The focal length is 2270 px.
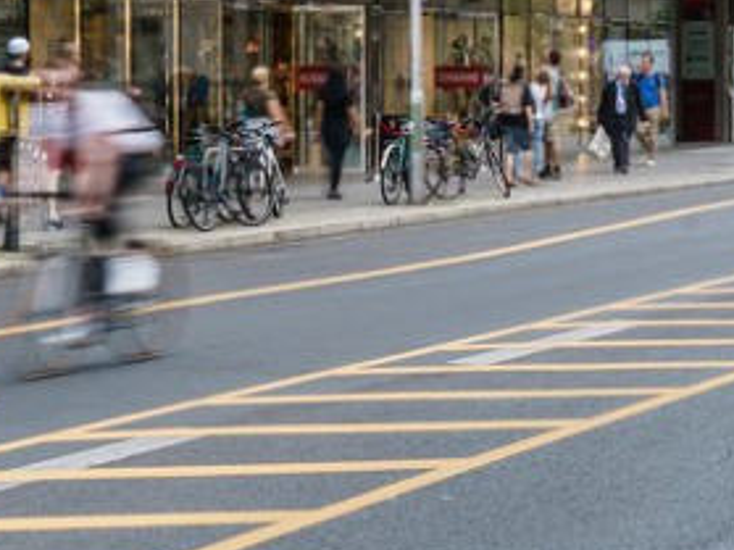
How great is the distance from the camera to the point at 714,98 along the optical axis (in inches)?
2075

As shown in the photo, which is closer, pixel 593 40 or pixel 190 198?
pixel 190 198

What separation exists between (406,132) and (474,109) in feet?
29.2

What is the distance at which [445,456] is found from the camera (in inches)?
368

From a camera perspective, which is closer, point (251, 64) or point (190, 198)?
point (190, 198)

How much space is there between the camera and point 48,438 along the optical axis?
10083 millimetres

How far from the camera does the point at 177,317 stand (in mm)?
13214

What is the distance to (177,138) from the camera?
33.2 m

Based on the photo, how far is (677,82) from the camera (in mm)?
52334

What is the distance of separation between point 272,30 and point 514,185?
5022mm

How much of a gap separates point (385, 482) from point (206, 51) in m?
25.5

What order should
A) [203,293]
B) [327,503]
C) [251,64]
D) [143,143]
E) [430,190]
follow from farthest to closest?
1. [251,64]
2. [430,190]
3. [203,293]
4. [143,143]
5. [327,503]

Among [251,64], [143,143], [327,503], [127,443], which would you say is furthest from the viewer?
[251,64]

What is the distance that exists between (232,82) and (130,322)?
72.6ft

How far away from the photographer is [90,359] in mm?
13013

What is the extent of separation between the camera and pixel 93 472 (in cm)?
917

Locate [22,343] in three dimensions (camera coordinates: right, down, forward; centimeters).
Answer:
(-185, 36, 1221)

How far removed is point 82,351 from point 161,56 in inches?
797

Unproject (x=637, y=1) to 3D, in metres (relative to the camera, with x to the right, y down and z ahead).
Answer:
(5.93, -5.98, 49.30)

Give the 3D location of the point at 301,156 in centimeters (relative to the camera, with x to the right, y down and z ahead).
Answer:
(-106, -191, 3652)

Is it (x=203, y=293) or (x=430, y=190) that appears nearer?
(x=203, y=293)

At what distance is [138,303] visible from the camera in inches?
502

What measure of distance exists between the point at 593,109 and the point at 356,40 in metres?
10.6
